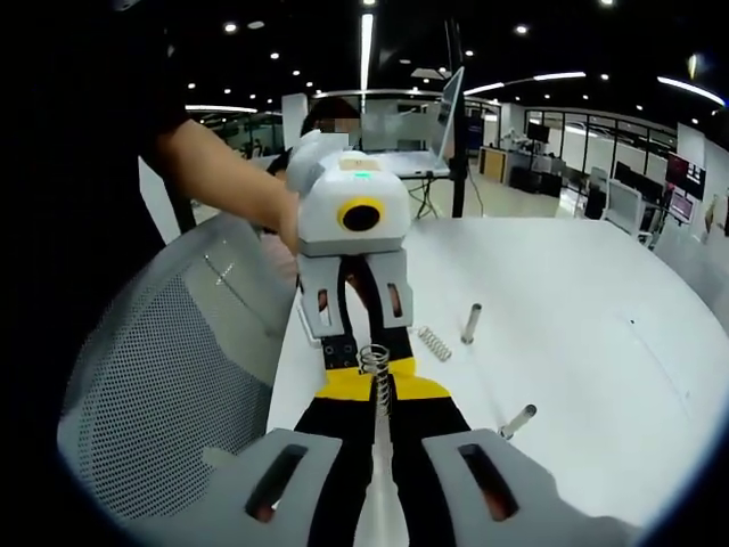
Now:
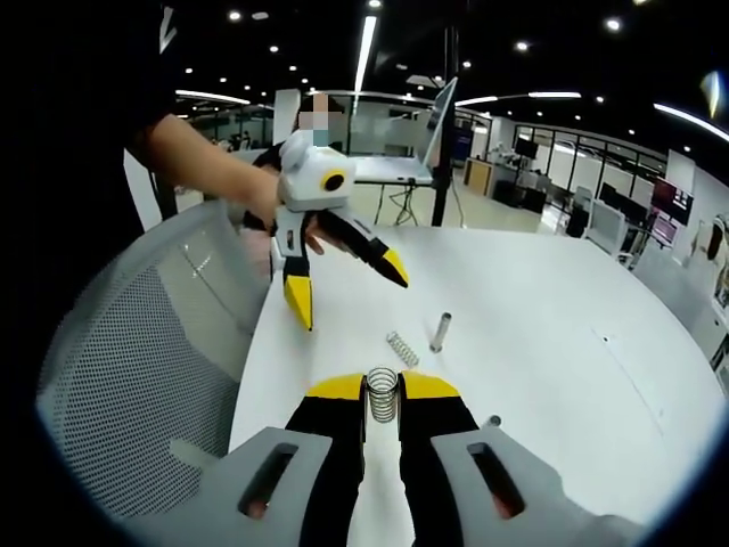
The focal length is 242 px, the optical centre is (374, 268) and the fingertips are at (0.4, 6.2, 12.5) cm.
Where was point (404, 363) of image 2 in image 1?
[436, 357]
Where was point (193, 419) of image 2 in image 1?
[225, 425]
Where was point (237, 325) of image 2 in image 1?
[265, 330]
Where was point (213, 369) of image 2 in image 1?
[244, 374]
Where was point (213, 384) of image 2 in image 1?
[244, 389]
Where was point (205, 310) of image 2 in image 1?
[232, 316]
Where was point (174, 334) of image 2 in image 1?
[203, 341]
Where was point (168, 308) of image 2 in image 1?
[194, 316]
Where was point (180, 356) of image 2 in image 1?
[209, 362]
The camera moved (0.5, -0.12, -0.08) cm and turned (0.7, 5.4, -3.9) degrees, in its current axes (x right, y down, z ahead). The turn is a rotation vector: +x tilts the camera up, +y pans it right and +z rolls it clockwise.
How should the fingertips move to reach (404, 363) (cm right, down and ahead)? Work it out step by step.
Same point in image 1: (436, 357)
Lens distortion: small
Corrected for the turn = (436, 357) rotated by (-0.7, -5.4, 3.9) degrees = (406, 362)
Parallax in x = 406 − 404 = 2 px, too small to triangulate
Depth by eye ≈ 27.0 cm
Right of the camera ≈ 3.6 cm
Down from the camera ≈ 11.3 cm
Offset = (right, down, depth) − fingertips = (3.6, 11.3, 27.0) − (0.4, 6.2, 12.5) = (3.2, 5.1, 14.5) cm
Is that point where the fingertips would close? no
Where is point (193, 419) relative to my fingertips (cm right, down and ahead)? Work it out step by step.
Same point in image 1: (225, 425)
Lens distortion: too large to triangulate
Depth by eye ≈ 14.8 cm
Right of the camera ≈ -17.5 cm
Down from the camera ≈ 14.7 cm
Offset = (right, down, depth) − fingertips = (-17.5, 14.7, 14.8) − (0.4, 6.2, 12.5) = (-17.9, 8.5, 2.3) cm
Is that point where the fingertips would close? no
